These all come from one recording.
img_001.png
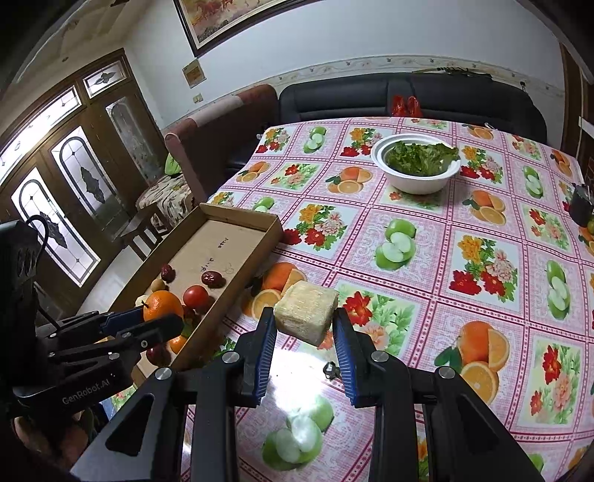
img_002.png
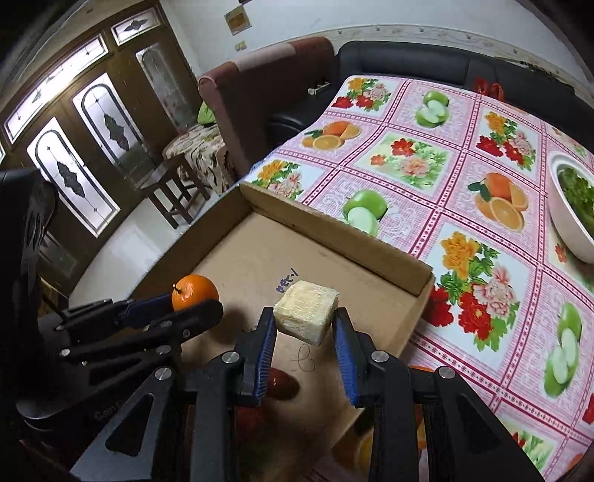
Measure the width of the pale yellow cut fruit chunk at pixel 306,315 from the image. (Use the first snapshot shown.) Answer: 2.8 cm
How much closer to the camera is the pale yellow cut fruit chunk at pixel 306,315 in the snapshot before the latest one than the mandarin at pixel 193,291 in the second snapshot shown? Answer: 3.5 cm
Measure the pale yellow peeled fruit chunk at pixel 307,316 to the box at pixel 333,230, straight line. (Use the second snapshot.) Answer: 8.5 cm
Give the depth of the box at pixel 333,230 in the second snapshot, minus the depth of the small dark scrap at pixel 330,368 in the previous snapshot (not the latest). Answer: -2.8 cm
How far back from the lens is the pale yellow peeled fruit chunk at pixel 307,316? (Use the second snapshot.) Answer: 10.6 cm
